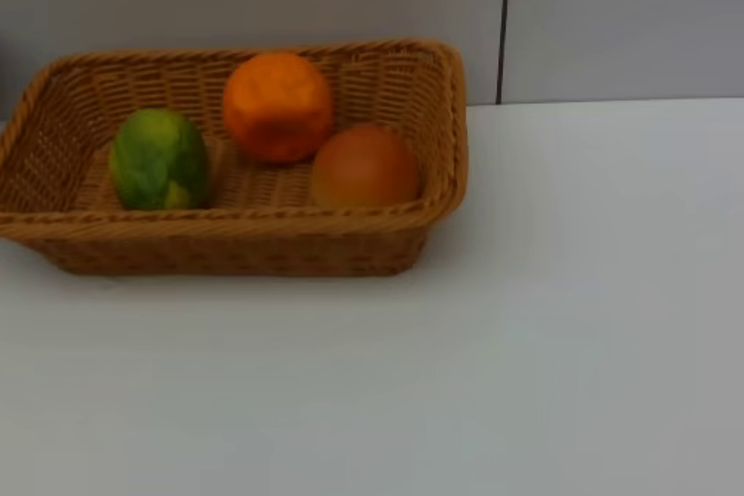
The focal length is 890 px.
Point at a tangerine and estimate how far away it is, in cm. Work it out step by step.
Location: (277, 107)
Edge pixels: (222, 108), (335, 108)
Apparent span = 335 − 222 = 113 px
True span ≈ 7.3 cm
Depth = focal length × true span ÷ apparent span = 890 × 7.3 ÷ 113 = 57.5 cm
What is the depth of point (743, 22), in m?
0.586
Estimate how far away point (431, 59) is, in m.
0.572
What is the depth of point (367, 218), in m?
0.483
